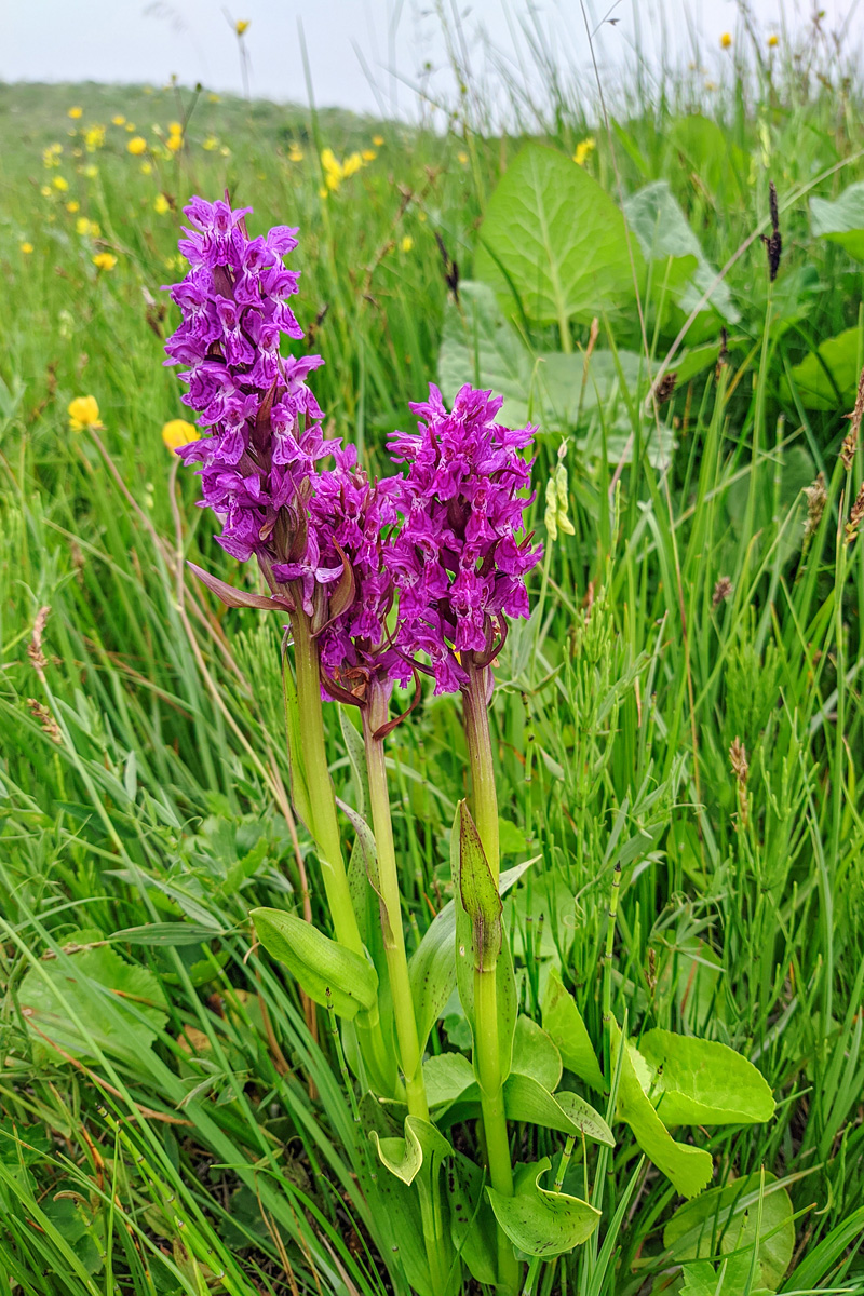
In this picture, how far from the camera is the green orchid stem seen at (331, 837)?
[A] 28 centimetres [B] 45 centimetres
A
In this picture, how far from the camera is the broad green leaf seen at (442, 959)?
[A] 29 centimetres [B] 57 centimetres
A
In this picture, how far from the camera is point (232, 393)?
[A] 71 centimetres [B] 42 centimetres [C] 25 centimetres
C
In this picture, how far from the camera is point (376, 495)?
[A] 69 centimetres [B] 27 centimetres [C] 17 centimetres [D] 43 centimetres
B
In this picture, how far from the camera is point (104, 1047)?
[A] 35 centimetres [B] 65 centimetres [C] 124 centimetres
A
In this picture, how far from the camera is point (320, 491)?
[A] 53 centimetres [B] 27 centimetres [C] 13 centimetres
B
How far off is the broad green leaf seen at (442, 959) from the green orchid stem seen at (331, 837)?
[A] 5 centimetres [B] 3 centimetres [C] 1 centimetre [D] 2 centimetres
A
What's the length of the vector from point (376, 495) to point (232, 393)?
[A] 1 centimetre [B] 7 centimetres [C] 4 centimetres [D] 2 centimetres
C
